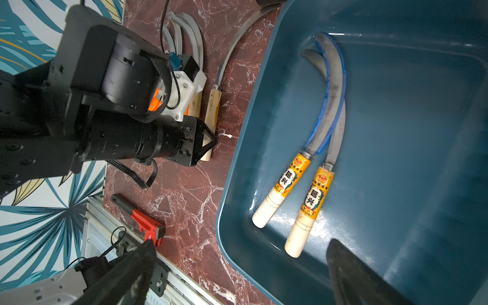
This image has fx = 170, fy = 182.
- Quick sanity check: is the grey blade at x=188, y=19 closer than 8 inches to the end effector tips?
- no
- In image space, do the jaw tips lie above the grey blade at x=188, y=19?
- no
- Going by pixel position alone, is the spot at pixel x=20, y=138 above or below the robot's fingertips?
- above
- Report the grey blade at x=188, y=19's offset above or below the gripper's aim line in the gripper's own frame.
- 6.2 inches up
